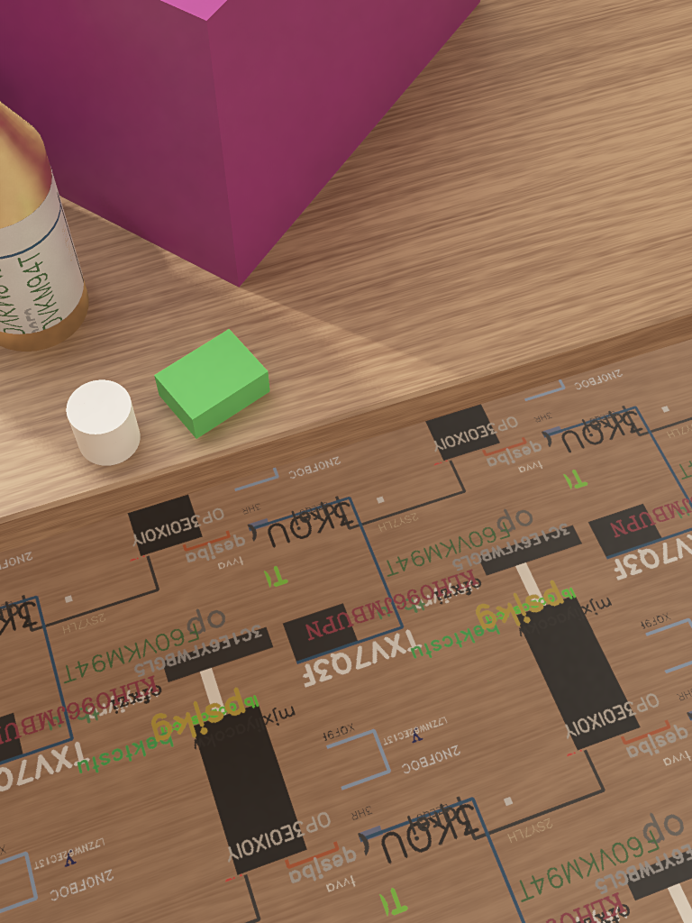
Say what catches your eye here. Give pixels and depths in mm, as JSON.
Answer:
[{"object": "cap", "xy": [104, 422], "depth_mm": 553}]

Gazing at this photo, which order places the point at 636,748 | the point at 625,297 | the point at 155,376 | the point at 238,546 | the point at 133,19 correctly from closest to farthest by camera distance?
the point at 133,19 < the point at 155,376 < the point at 625,297 < the point at 636,748 < the point at 238,546

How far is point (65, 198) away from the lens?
65.9cm

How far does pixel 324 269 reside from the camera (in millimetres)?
635

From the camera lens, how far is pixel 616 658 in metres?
1.352

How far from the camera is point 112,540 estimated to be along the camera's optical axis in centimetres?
142.5

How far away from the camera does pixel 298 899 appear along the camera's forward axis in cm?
122.3

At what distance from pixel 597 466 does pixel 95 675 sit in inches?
25.36

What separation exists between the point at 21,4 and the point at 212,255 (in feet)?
0.484

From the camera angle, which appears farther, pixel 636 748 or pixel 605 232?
pixel 636 748

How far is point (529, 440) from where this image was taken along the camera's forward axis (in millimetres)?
1495

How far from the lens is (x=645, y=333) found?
62.4cm

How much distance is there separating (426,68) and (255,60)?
0.679 ft

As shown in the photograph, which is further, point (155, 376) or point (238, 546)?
point (238, 546)

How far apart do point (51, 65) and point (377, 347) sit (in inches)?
8.07

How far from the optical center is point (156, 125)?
0.557 metres

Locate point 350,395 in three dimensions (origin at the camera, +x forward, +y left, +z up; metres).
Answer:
(0.595, -0.002, 0.033)

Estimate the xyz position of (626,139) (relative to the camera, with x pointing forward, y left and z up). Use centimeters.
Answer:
(68.2, -15.8, 18.2)
